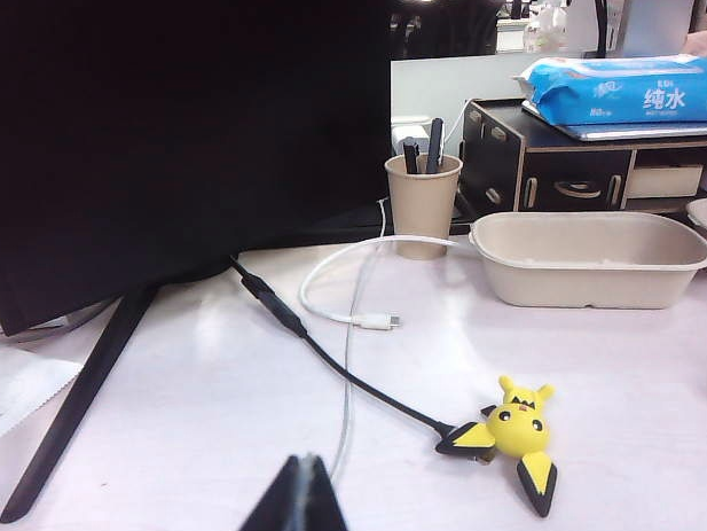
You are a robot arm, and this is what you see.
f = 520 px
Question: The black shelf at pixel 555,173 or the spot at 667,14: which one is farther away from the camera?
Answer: The spot at 667,14.

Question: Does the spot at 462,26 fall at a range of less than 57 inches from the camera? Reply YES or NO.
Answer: YES.

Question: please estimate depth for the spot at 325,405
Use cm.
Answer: Around 34.7 centimeters.

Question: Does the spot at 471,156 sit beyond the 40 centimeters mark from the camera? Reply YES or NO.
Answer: YES.

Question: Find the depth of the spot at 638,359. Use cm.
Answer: Around 37.3 centimeters.

